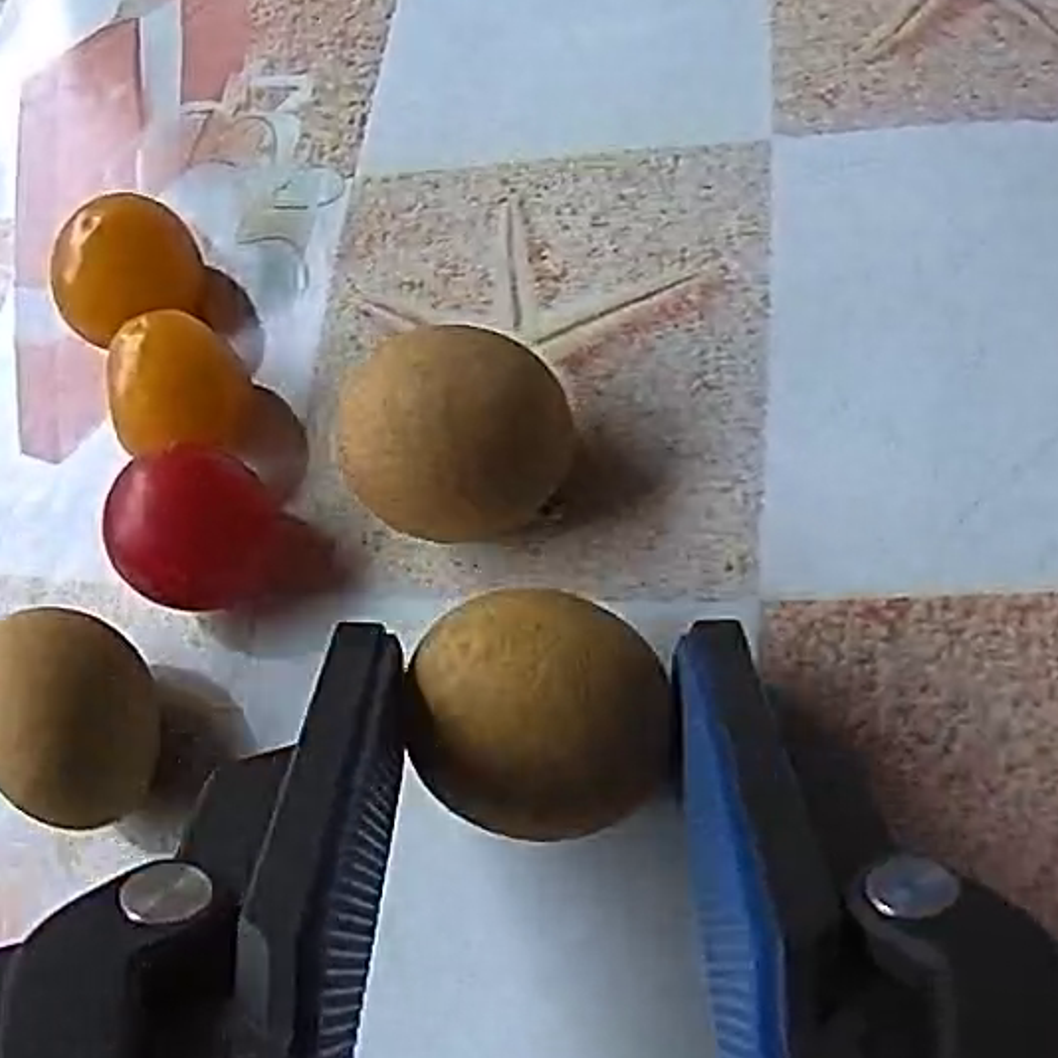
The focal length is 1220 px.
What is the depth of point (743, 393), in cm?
14.7
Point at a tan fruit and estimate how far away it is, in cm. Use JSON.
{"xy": [543, 706], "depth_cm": 11.0}
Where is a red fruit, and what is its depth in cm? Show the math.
Pixel: (191, 520)
Opposite edges: (163, 605), (214, 451)
Size in the image = sqrt((214 - 163)^2 + (605 - 451)^2) = 162 px
True size: about 2.0 cm
Distance = focal length * true size / size in the image = 1220 * 2.0 / 162 = 15.1 cm
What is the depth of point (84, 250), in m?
0.168
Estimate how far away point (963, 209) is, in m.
0.151
